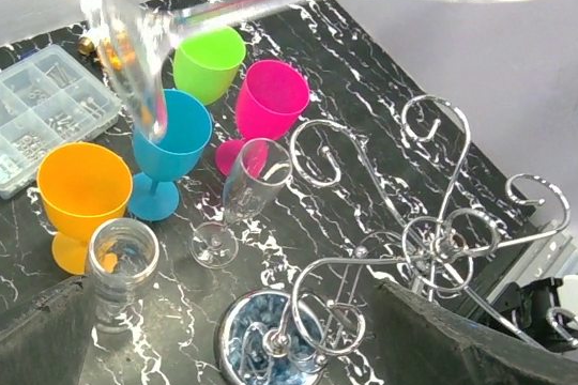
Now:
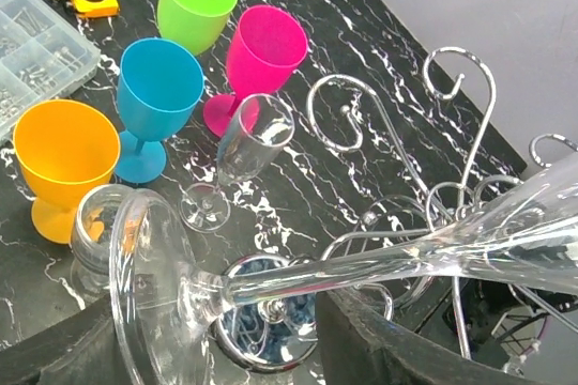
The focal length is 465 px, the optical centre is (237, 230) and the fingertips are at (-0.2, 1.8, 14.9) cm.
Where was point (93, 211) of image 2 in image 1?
[105, 242]
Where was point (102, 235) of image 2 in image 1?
[115, 267]
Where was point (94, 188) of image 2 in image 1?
[106, 221]
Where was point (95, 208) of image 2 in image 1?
[108, 240]
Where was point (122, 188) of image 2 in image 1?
[131, 222]
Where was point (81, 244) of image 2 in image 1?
[94, 273]
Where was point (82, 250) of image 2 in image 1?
[95, 280]
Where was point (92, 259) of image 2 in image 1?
[103, 287]
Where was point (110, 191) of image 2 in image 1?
[121, 225]
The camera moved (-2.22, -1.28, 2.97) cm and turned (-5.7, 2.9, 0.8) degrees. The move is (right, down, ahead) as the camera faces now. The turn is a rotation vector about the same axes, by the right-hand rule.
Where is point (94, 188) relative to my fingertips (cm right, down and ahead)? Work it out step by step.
In image 1: (106, 221)
Lens distortion: small
With the camera's turn undone = (106, 221) rotated by (5.7, -2.9, -0.8) degrees = (79, 176)
Shift in x = 79 - 94 = -15 px
Pixels from centre = 79 - 237 = -158 px
Depth = (focal length * move right - pixels from centre * move ahead) / shift = (465 * (-2.22) - (-158) * 2.97) / (-15) = (-1032.3 - (-469.26)) / (-15) = -563.04 / (-15) = 37.5 cm
Right of the camera = (x - centre x) * depth / focal length = (94 - 237) * 37.5 / 465 = -11.5 cm
Down from the camera = (y - centre y) * depth / focal length = (188 - 230) * 37.5 / 465 = -3.4 cm
From the fingertips = (right, down, depth) - fingertips = (-11.5, -3.4, 37.5) - (-0.2, 1.8, 14.9) = (-11.3, -5.2, 22.6) cm
Between the fingers? no
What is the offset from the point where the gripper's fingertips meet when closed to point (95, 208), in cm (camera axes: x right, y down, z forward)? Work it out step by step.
In image 1: (108, 240)
Lens distortion: small, but the point shifts too little to triangulate reliably
Estimated depth ≈ 37.3 cm
Right of the camera = (x - centre x) * depth / focal length = (95 - 237) * 37.3 / 465 = -11.4 cm
Down from the camera = (y - centre y) * depth / focal length = (208 - 230) * 37.3 / 465 = -1.8 cm
From the fingertips = (right, down, depth) - fingertips = (-11.4, -1.8, 37.3) - (-0.2, 1.8, 14.9) = (-11.2, -3.6, 22.4) cm
Between the fingers? no
